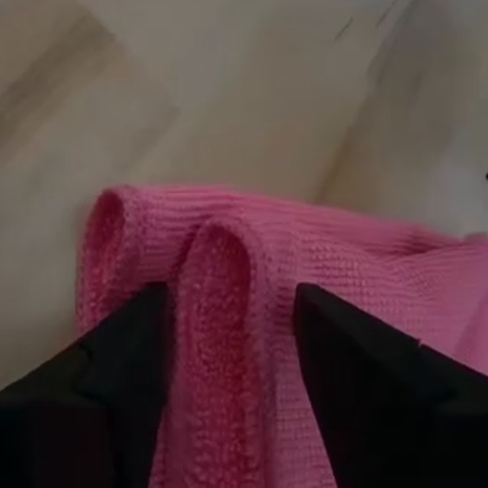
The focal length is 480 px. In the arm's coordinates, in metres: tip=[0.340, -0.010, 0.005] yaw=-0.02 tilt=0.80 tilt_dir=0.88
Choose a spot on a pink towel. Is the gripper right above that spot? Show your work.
Pink towel: pixel (223, 276)
Going straight down, the gripper lands at: (241, 311)
Gap right in the picture ≈ -0.007 m
Gap up in the picture ≈ 0.007 m
Picture right, in the arm's axes = (cos(yaw), sin(yaw)) = (cos(-0.02), sin(-0.02)) = (1.000, -0.020)
Picture up, in the arm's axes = (-sin(yaw), cos(yaw)) = (0.020, 1.000)
Move = gap right · picture right + gap up · picture up = -0.007 · (1.000, -0.020) + 0.007 · (0.020, 1.000) = (-0.007, 0.007) m
Goal = tip + move = (0.340, -0.010) + (-0.007, 0.007) = (0.333, -0.003) m
Length of the move = √((-0.007)² + 0.007²) = 0.010 m
Lined up (within 0.02 m)? 0.010 < 0.02, so yes
